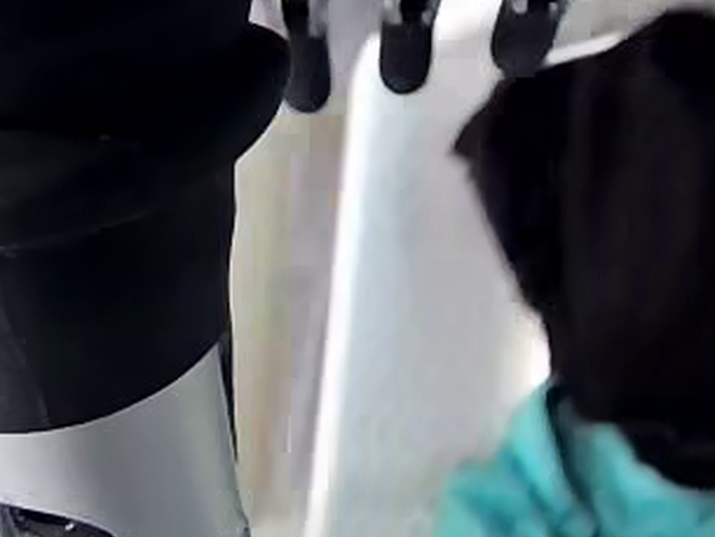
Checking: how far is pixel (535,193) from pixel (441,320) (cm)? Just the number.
10.1
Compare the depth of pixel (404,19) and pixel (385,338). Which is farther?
pixel (385,338)
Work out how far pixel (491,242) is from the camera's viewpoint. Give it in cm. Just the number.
39.6
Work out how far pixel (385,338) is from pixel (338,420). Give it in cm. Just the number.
4.9
